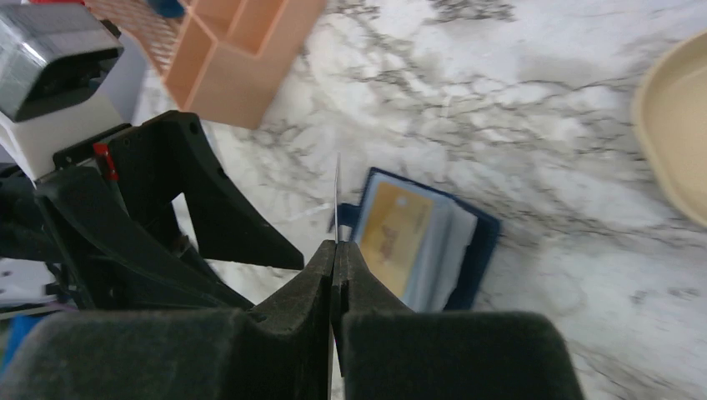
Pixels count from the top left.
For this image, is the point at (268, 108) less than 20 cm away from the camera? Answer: Nope.
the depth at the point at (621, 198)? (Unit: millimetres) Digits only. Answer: 218
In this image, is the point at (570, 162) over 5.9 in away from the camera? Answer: Yep.
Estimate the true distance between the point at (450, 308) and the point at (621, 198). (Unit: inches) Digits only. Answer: 5.4
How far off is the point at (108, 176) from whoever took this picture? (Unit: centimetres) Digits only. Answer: 17.6
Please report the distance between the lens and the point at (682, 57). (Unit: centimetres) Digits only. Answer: 19.9
